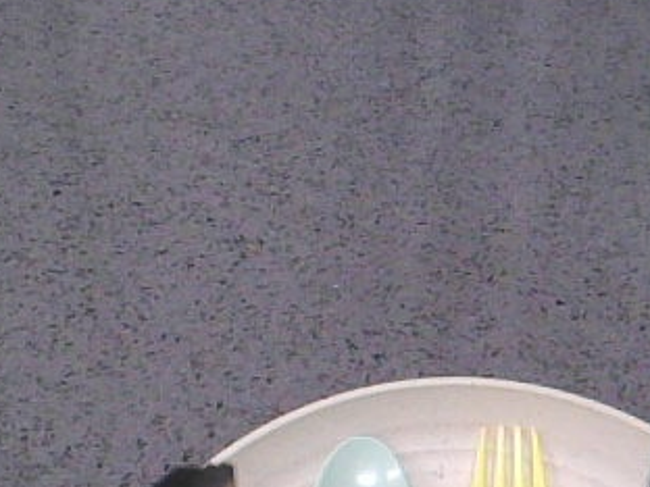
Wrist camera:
Which is nearer to us in this shot, point [605, 219] or the plate located at [438, 429]?
a) the plate located at [438, 429]
b) point [605, 219]
a)
What depth would a depth sensor at the camera report for point [113, 204]?
a) 41.9 cm
b) 23.8 cm
c) 13.6 cm
d) 73.6 cm
a)
In the actual world, point [198, 223] is how far from the plate located at [438, 429]?
a) 30.4 cm
b) 14.1 cm
b)
More than 80 cm between the camera and point [157, 417]?
a) No
b) Yes
a)
Quick one: point [557, 144] nearer the lens than point [219, 313]?
a) Yes
b) No
b)
For this image, determine the depth of point [198, 223].
a) 65.9 cm
b) 15.8 cm
c) 25.4 cm
d) 40.9 cm
d)
please estimate depth for point [505, 317]
a) 66.4 cm
b) 36.7 cm
b)
